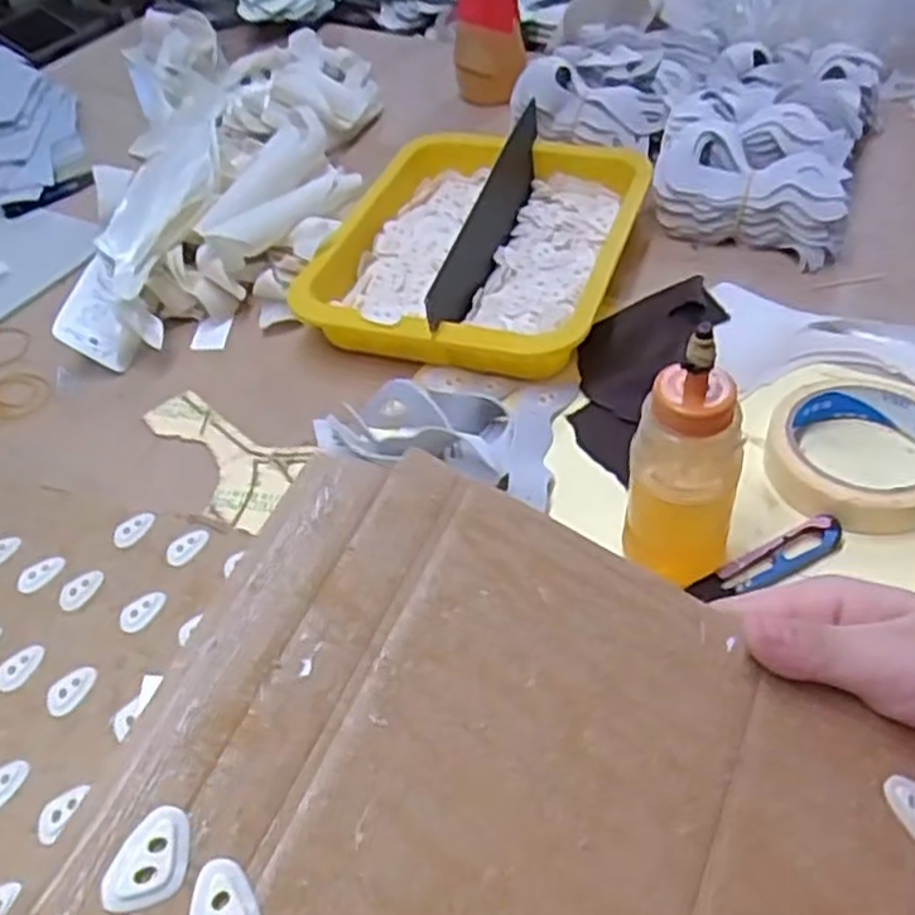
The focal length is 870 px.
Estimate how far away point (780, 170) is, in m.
0.672
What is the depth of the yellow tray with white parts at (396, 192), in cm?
63.3
